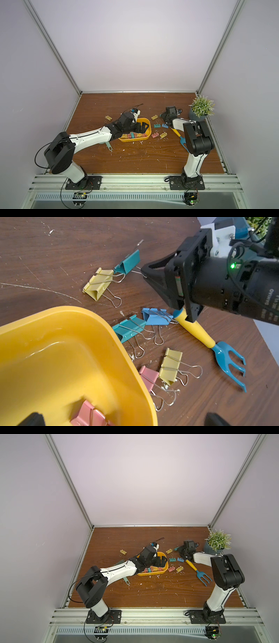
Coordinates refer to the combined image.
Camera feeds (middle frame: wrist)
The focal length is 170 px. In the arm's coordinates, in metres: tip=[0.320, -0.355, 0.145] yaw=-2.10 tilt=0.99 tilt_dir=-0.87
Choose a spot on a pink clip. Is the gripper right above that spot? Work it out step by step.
Pink clip: at (92, 425)
Spot straight below the gripper: (74, 408)
Error right in the image ≈ 0.019 m
Error up in the image ≈ -0.016 m
Image right, in the arm's axes = (cos(yaw), sin(yaw)) = (cos(-2.10), sin(-2.10)) = (-0.505, -0.863)
Image up, in the arm's axes = (-sin(yaw), cos(yaw)) = (0.863, -0.505)
Move = error right × image right + error up × image up = 0.019 × (-0.505, -0.863) + (-0.016) × (0.863, -0.505) = (-0.023, -0.008) m
Goal = tip + move = (0.320, -0.355) + (-0.023, -0.008) = (0.297, -0.363) m
Length of the move = √((-0.023)² + (-0.008)²) = 0.024 m
Lined up (within 0.02 m)? 0.024 ≥ 0.02, so no
